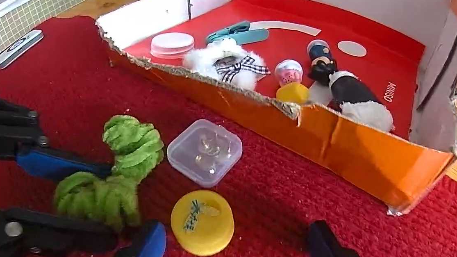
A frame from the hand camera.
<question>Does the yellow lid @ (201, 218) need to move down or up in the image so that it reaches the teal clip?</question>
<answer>up</answer>
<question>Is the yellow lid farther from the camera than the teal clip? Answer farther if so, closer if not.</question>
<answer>closer</answer>
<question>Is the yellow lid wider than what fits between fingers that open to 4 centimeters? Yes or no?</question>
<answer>no</answer>
